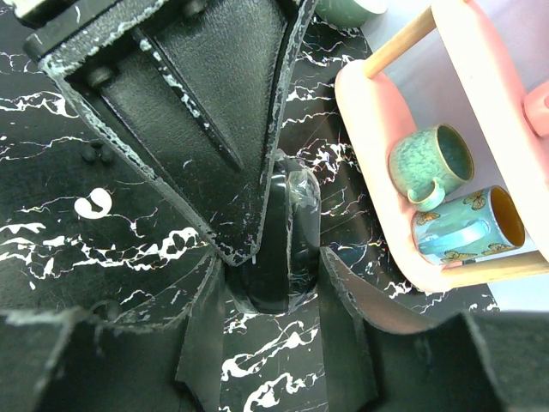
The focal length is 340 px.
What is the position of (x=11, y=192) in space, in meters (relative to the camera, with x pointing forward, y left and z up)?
(0.257, 0.206, 0.013)

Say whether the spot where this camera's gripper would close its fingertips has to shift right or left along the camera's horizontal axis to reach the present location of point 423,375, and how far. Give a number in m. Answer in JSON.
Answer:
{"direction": "right", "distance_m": 0.022}

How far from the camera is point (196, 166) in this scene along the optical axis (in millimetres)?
104

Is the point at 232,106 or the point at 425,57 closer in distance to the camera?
the point at 232,106

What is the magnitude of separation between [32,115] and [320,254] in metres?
0.289

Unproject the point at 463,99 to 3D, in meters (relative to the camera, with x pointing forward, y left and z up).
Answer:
(0.566, -0.316, 0.186)

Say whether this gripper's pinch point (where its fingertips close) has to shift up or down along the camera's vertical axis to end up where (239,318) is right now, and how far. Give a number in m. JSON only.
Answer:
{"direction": "down", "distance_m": 0.088}

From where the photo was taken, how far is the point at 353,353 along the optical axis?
0.072 metres

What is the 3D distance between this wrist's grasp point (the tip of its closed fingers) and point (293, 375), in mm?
247

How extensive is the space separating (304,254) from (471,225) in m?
0.341

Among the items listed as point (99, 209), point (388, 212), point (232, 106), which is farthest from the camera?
point (388, 212)

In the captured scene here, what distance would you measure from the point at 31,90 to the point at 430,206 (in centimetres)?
44.8

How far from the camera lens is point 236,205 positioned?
0.369ft

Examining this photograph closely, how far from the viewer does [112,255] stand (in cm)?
28.4

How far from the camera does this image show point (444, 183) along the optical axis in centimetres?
44.7

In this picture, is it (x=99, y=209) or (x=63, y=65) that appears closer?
(x=63, y=65)

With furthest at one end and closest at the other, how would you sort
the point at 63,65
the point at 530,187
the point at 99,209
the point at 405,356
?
the point at 530,187 → the point at 99,209 → the point at 63,65 → the point at 405,356

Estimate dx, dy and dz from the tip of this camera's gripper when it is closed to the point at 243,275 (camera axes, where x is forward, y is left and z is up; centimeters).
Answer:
(-1.8, 1.2, -0.6)

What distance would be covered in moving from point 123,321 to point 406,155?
46.3cm

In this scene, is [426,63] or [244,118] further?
[426,63]

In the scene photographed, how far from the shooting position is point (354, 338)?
72mm

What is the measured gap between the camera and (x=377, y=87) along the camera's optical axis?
570 mm

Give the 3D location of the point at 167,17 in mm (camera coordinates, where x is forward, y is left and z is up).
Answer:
(83, 28, 48)

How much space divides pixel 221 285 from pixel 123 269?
212mm

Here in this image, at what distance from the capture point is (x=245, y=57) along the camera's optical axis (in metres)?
0.095

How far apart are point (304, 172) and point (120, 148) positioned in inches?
2.62

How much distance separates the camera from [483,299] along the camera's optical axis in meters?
0.607
